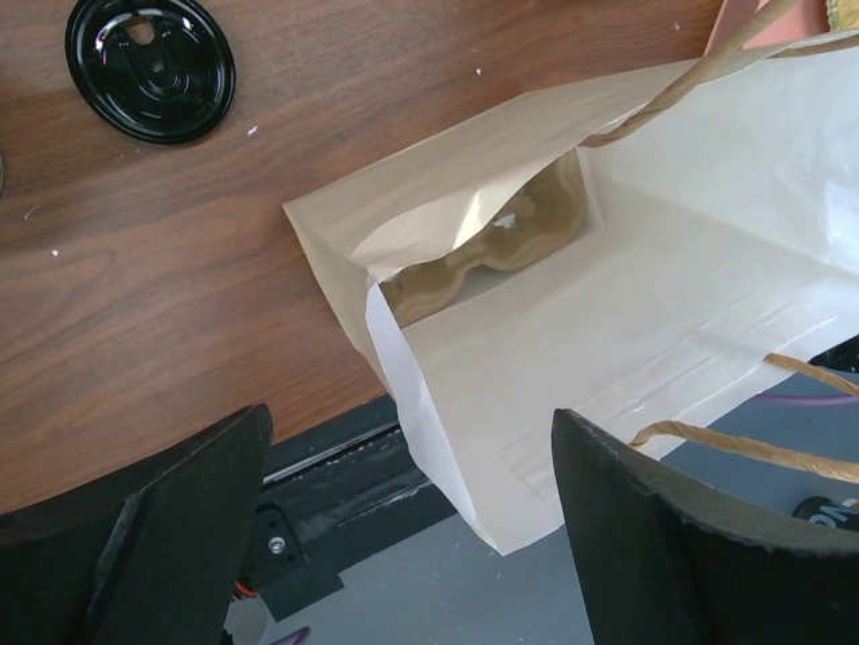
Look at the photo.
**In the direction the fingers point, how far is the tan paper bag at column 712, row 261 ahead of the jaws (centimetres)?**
Close to 14.2 centimetres.

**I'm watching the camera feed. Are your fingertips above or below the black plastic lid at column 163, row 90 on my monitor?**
In the camera image, the fingertips are below the black plastic lid at column 163, row 90.

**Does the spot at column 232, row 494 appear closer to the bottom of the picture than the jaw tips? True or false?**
True.

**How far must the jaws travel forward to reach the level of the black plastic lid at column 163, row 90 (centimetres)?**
24.6 centimetres.

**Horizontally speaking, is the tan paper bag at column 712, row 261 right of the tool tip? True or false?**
true

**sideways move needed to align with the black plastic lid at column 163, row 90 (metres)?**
Should be 0.162 metres to the left.

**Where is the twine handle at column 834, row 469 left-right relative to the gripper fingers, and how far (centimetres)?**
9.6 centimetres to the right.

